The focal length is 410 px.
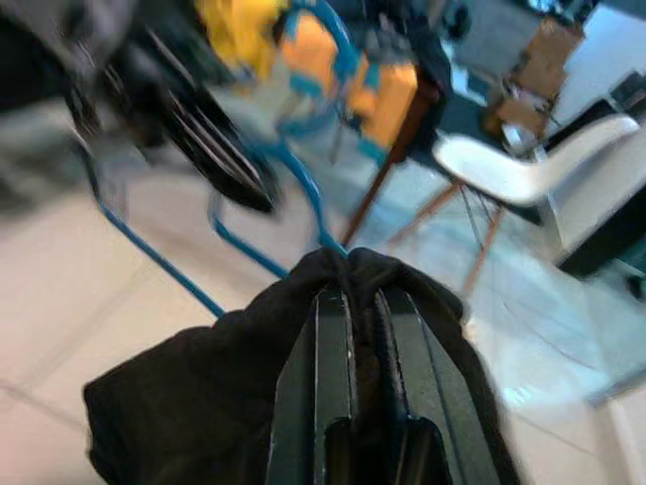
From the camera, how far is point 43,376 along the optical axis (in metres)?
0.862

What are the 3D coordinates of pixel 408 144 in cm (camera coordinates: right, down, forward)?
(21.3, -23.1, 102.9)

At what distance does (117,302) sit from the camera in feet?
3.309

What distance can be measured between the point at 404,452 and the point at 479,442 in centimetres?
1.2

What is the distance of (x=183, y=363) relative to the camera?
0.460 ft

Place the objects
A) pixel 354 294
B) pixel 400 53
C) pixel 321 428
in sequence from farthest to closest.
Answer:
pixel 400 53, pixel 354 294, pixel 321 428

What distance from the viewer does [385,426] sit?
73mm

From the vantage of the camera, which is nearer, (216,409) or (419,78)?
(216,409)

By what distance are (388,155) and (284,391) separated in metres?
0.996

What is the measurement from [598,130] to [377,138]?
0.732 metres

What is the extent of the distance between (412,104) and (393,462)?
0.976m

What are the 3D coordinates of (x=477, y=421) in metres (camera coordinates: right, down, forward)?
(0.026, 0.031, 0.070)

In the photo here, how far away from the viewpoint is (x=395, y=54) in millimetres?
898

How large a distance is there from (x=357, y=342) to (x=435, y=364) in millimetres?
18

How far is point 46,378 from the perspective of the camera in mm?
861

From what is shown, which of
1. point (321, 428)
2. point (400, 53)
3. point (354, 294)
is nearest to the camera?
point (321, 428)

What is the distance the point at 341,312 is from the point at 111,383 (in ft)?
0.412

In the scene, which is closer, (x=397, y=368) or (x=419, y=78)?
(x=397, y=368)

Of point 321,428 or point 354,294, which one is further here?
point 354,294

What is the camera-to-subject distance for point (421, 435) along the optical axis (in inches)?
2.65

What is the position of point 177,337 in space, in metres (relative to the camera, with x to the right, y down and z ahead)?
(-0.056, 0.039, 0.158)

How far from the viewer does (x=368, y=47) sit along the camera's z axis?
883 millimetres

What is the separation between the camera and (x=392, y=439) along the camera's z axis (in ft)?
0.230
